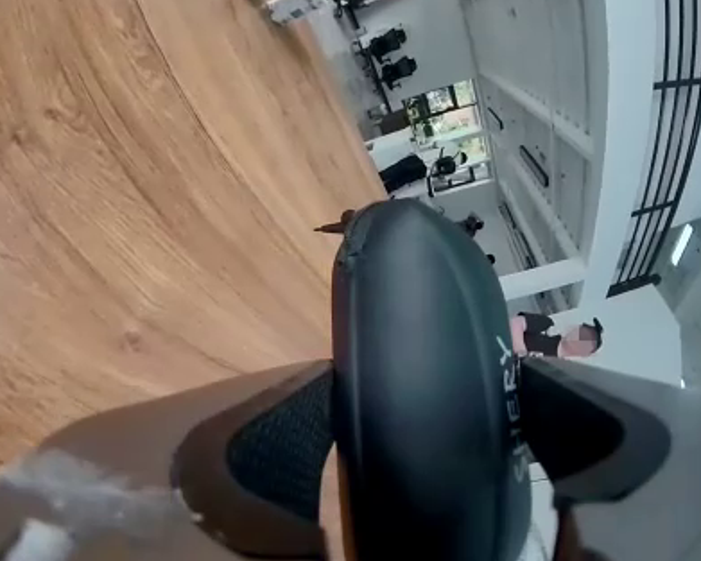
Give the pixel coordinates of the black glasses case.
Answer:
(424, 348)

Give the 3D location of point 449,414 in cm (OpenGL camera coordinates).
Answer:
(3.0, -4.6, -8.5)

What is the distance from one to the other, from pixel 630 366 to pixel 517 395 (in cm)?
379.4

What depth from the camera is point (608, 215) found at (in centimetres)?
180.7

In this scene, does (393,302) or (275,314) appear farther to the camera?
(275,314)

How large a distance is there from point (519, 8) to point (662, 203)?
2960 mm

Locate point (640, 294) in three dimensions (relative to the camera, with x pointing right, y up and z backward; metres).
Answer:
(3.812, -0.424, -2.403)

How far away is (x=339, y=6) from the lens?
310.1 cm

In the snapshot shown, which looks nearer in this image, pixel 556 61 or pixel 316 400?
pixel 316 400

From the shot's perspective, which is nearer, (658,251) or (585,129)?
(585,129)

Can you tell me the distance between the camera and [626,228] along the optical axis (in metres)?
1.851

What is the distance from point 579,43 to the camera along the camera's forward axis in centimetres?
121.6

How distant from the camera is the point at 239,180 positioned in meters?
0.304

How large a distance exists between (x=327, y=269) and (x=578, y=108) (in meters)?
3.029

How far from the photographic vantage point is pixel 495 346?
0.292ft

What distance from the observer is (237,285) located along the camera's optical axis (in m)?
0.287

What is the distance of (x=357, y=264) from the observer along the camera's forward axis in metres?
0.102
